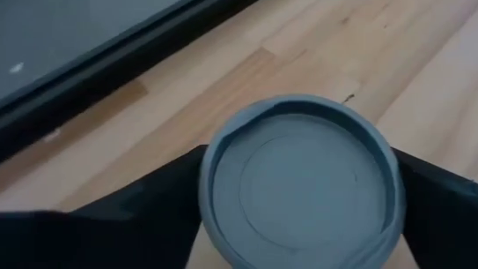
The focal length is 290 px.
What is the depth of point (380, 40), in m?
0.208
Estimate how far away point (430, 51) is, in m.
0.203
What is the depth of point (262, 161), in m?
0.095
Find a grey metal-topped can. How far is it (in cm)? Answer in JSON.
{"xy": [302, 195], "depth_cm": 9.1}
